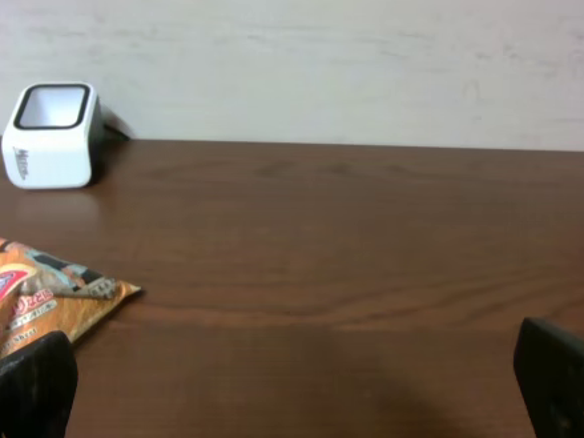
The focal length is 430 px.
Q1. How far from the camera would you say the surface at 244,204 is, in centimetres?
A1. 45.8 centimetres.

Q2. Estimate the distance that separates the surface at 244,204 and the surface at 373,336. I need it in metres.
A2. 0.207 metres.

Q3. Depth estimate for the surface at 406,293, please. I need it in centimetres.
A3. 35.1 centimetres.

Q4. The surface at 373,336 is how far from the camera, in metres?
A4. 0.313 metres.

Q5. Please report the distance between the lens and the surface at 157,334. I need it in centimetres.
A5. 30.6 centimetres.

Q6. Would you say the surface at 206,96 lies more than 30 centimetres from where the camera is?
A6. Yes.

